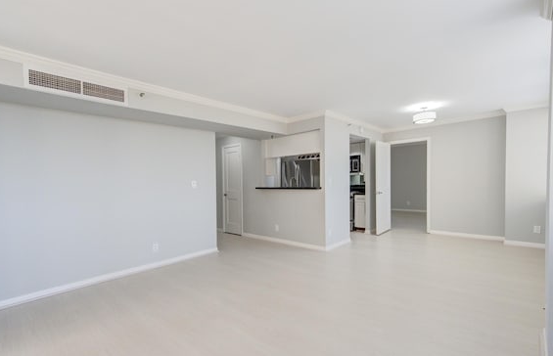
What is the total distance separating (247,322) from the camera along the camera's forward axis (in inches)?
89.9

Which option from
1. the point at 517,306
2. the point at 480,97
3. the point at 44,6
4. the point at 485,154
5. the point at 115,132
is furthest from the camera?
the point at 485,154

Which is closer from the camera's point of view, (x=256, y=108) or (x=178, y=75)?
(x=178, y=75)

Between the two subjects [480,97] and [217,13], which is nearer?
[217,13]

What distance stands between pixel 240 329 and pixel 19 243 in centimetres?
246

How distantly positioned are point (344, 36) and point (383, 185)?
14.6 feet

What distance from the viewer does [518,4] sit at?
1.89 m

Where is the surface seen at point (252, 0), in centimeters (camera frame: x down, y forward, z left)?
(-112, 177, 16)

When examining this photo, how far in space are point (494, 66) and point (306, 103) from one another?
2.17 metres

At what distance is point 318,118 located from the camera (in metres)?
4.68

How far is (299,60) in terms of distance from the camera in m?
2.65

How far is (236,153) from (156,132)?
2447 mm

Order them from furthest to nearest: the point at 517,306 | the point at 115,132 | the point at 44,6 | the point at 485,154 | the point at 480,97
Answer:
the point at 485,154 > the point at 480,97 > the point at 115,132 > the point at 517,306 > the point at 44,6

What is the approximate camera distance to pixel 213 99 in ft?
12.4

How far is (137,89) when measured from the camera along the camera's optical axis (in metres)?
3.06

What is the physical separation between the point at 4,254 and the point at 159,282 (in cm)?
149

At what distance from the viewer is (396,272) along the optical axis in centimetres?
349

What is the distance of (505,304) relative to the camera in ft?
8.44

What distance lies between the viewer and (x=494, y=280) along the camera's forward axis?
3.19 meters

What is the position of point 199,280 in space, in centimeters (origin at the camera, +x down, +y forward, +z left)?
(124, 327, 94)

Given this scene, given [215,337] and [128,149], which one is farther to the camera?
[128,149]

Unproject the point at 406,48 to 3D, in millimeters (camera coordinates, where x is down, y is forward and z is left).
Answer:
(-1128, 2457, -1132)

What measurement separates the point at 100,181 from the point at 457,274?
14.8 feet
